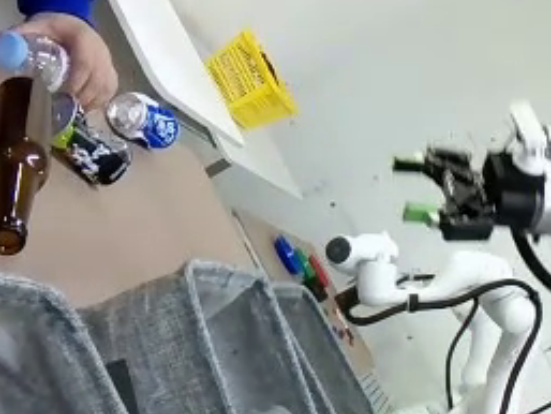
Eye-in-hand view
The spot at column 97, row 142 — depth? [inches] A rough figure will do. That's 30 inches.
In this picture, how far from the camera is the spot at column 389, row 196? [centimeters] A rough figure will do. Approximately 350 centimeters.
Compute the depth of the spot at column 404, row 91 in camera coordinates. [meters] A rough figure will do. It's roughly 3.52 meters from the lens.
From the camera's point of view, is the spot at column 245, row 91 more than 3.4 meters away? no
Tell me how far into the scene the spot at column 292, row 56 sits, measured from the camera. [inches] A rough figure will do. 124 inches.
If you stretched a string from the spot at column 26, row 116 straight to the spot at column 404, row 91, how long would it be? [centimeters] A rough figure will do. Approximately 309 centimeters.
